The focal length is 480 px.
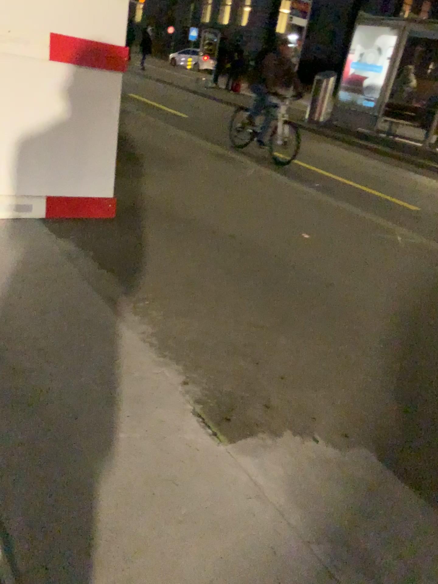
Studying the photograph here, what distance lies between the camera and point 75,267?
2.63 metres

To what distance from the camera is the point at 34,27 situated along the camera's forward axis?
2748mm

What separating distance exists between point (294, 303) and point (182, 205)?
1.73 meters

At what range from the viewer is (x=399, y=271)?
3.68 m

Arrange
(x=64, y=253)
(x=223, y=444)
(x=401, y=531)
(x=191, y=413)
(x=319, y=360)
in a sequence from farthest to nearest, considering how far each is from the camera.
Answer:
(x=64, y=253) → (x=319, y=360) → (x=191, y=413) → (x=223, y=444) → (x=401, y=531)

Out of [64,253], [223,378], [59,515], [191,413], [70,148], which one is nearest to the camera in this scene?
[59,515]

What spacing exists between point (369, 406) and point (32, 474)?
4.31ft

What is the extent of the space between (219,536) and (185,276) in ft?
5.57

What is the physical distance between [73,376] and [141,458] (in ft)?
1.50

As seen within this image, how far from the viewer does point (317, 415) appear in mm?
1856

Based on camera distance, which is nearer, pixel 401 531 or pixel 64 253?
pixel 401 531

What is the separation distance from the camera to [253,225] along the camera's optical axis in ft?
13.1

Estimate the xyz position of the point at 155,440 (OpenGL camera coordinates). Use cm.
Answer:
(-20, -50, -155)

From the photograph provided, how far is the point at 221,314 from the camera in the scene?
8.07 feet

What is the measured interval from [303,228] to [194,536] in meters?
3.33

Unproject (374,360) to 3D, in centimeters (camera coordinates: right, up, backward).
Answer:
(76, -36, -234)

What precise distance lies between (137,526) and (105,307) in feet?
3.89

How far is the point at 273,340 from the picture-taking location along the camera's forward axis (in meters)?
2.33

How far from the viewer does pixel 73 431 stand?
151 cm

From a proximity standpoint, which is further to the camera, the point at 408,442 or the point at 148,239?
the point at 148,239

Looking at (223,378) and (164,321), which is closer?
(223,378)

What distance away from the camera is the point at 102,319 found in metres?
2.17

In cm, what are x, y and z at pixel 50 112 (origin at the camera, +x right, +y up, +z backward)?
(-103, 107, -295)
